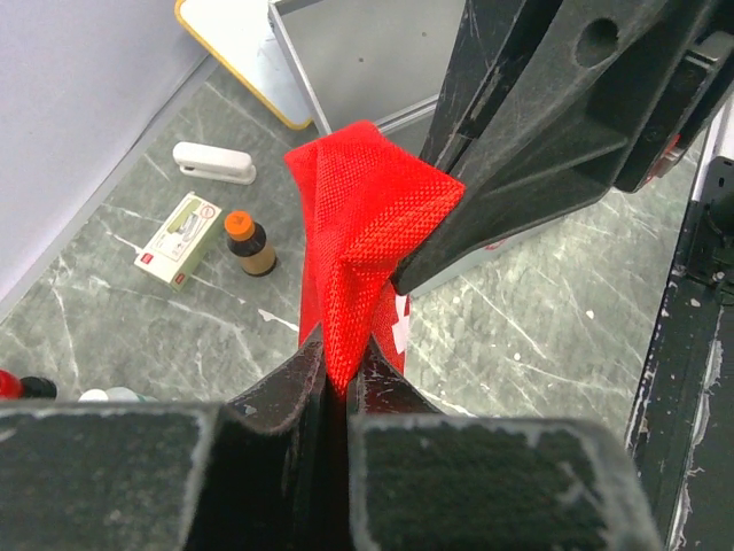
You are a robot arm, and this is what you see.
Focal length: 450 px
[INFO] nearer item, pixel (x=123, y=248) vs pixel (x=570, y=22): Pixel (x=570, y=22)
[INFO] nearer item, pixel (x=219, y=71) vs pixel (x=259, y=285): Pixel (x=259, y=285)
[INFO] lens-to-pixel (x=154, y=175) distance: 0.619 m
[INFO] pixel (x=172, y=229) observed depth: 0.543 m
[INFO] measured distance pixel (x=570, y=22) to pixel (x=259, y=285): 0.493 m
